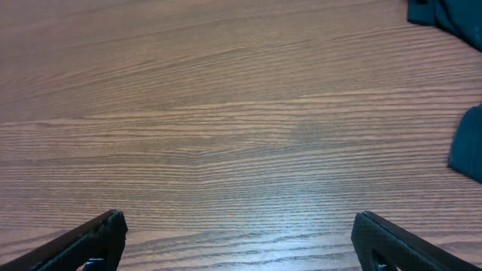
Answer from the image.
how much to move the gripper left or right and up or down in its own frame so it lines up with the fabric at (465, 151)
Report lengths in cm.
Right 20.7 centimeters, down 3.5 centimeters.

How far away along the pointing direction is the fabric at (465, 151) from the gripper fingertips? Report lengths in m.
Approximately 0.124 meters.

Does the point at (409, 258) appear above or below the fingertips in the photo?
Below.

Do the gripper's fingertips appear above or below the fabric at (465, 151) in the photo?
Below.

